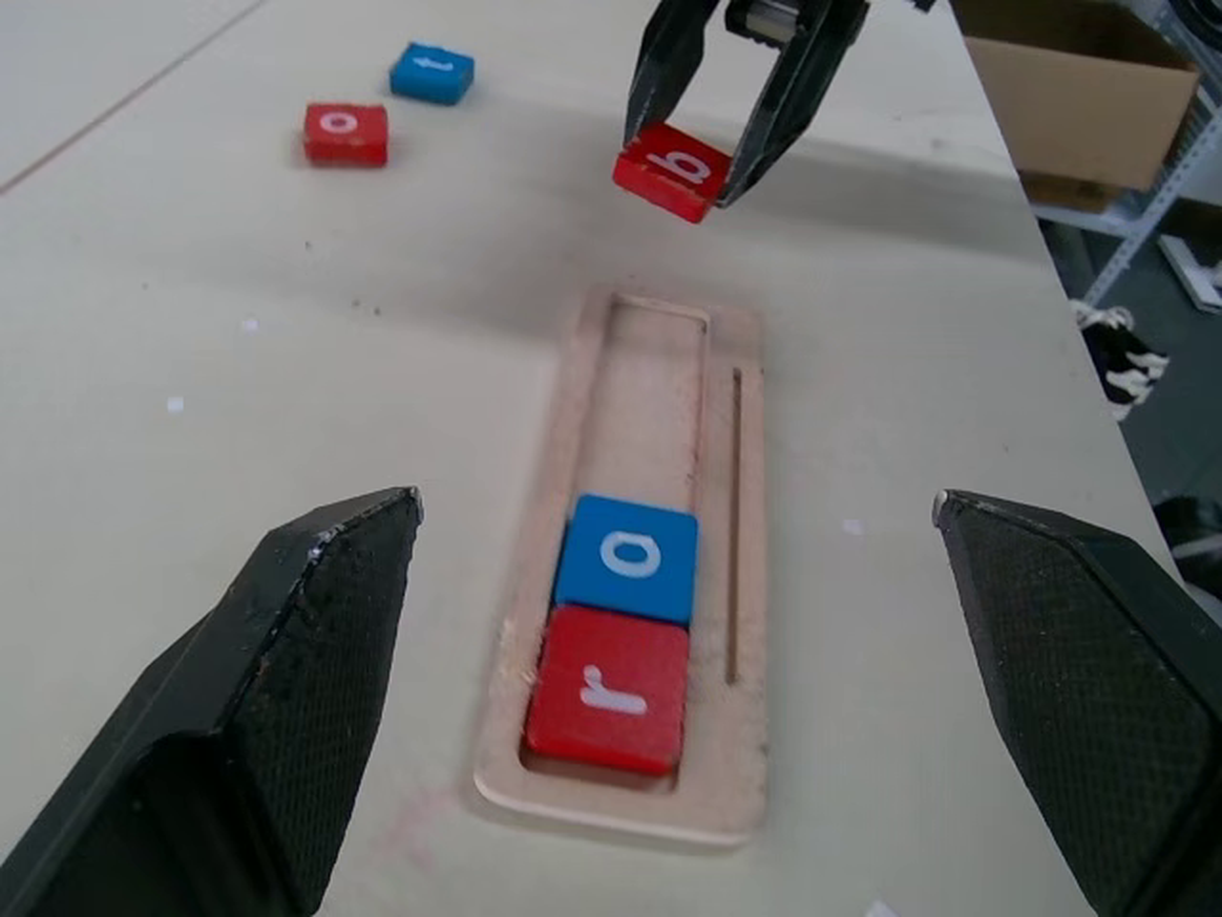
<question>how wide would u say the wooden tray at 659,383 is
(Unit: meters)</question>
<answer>~0.059 meters.</answer>
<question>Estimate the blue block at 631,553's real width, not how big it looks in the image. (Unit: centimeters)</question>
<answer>~3.1 centimeters.</answer>
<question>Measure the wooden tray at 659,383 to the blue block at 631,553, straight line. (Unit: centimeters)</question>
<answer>~6.4 centimeters.</answer>
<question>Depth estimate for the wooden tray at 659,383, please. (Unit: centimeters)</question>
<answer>~22.4 centimeters.</answer>
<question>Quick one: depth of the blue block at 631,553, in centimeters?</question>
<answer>~17.9 centimeters.</answer>
